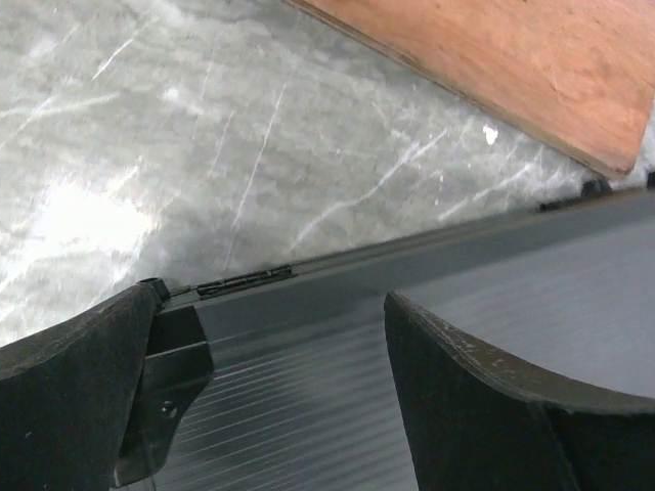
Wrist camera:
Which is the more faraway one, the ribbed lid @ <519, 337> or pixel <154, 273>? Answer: Pixel <154, 273>
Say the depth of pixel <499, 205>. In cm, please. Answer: Approximately 30.8 centimetres
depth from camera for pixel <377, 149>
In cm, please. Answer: Approximately 27.6 centimetres
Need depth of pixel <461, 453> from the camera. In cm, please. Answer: Approximately 8.8 centimetres
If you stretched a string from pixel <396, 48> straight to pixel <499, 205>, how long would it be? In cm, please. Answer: Approximately 12.3 centimetres
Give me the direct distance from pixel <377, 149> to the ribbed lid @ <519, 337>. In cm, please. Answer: Approximately 13.8 centimetres
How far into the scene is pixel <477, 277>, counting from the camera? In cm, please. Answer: Approximately 18.6 centimetres
